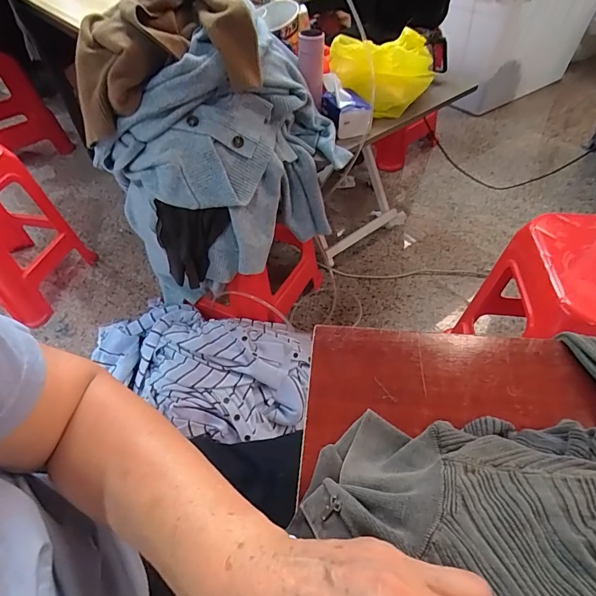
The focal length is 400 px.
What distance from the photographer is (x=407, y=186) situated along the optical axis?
166.4 centimetres

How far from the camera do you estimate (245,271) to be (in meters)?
0.94

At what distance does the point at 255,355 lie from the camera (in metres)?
0.98

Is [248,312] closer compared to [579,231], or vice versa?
[579,231]

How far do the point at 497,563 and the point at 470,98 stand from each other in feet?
6.46

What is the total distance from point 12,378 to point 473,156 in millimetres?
1914

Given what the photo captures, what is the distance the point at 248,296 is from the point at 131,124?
18.08 inches

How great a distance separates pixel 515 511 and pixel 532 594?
46mm

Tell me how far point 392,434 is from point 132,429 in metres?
0.21

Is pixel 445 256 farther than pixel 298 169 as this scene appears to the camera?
Yes

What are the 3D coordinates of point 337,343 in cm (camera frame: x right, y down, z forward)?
(4.1, 4.6, 41.1)

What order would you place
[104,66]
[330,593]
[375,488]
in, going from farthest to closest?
[104,66], [375,488], [330,593]

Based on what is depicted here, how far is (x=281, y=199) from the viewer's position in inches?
36.67

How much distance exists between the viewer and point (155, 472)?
0.854 ft

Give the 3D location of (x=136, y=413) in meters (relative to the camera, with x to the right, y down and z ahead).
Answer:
(-0.125, 0.089, 0.311)

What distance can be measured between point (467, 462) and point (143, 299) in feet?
4.06

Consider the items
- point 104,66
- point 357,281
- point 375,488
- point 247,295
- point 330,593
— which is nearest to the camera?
point 330,593

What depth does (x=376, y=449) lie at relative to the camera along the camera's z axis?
33.3 cm

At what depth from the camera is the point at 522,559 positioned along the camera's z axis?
0.22 meters

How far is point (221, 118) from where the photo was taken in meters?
0.78

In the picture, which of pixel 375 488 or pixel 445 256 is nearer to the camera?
pixel 375 488

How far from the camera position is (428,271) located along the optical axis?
1.36 m

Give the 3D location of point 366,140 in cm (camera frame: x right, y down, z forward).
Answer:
(16.5, -38.3, 97.4)
